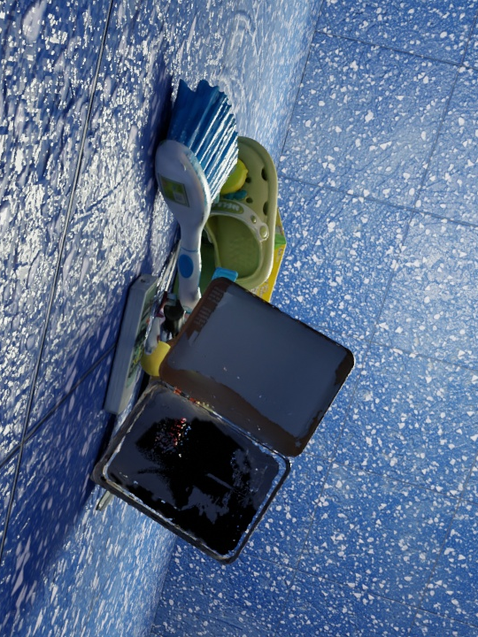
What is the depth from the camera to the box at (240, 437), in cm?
86.3
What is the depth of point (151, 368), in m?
0.95
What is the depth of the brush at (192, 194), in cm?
79.8
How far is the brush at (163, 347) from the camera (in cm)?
99.7
